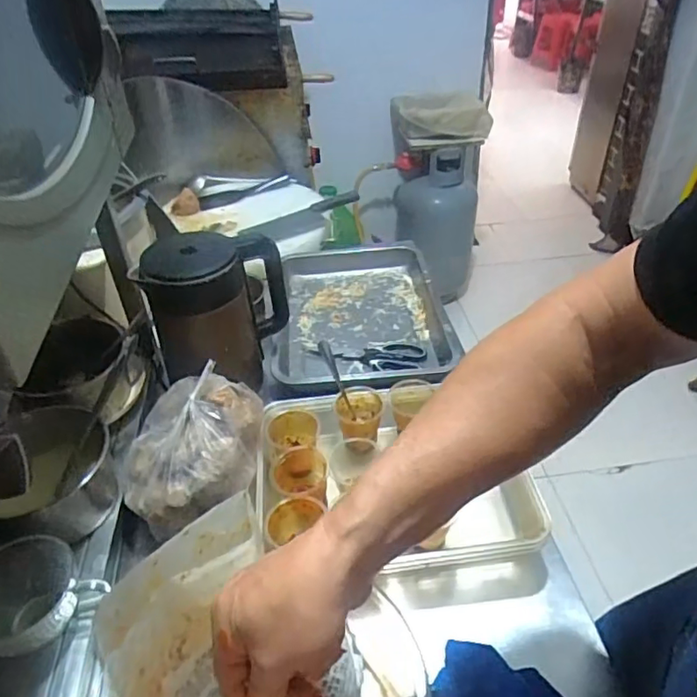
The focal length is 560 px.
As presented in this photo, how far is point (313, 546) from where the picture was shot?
35.2 cm

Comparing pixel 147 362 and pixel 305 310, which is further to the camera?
pixel 305 310

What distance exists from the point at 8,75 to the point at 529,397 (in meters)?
0.519

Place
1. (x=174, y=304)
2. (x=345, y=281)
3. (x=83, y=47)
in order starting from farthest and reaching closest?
(x=345, y=281) → (x=174, y=304) → (x=83, y=47)

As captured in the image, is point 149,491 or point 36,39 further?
point 149,491

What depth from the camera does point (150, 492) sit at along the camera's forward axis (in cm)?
63.3

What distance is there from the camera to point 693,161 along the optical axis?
6.644ft

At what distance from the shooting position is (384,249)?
111.2 cm

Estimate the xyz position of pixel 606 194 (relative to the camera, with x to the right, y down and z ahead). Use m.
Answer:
(1.126, -0.674, 2.395)

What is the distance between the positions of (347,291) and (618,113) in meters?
1.883

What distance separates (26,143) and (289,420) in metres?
0.419

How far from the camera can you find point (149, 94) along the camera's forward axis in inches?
45.67

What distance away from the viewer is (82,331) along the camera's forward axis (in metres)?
0.787

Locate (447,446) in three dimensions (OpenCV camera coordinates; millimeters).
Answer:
(64, 63, 365)

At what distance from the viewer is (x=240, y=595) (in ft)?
1.159

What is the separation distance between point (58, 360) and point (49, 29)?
1.484 ft

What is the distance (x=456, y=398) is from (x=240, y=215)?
924 mm

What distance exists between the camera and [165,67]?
125.2 centimetres

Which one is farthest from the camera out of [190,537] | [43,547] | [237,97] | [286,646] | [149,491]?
[237,97]

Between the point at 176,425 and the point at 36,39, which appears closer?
the point at 36,39

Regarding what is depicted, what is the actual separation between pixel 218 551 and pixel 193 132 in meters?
1.070

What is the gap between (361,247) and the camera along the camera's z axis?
1118mm

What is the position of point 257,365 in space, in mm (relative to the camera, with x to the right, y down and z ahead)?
(-142, 26, 879)
